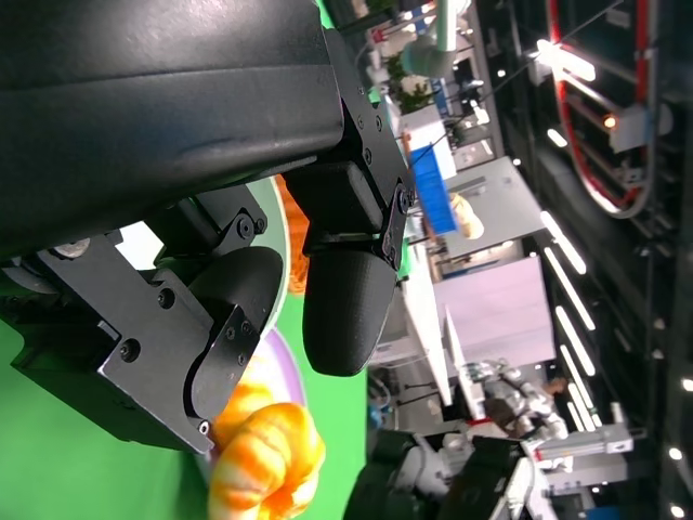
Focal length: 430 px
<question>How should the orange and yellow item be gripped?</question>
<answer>Gently, around its middle</answer>
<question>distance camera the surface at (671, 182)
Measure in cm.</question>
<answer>365.7 centimetres, roughly.</answer>
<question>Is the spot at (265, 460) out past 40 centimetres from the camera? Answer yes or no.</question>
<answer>no</answer>
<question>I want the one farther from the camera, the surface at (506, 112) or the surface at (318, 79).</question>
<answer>The surface at (506, 112) is more distant.</answer>
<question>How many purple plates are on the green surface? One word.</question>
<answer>One</answer>
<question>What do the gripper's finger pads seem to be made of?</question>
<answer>Black textured rubber or plastic</answer>
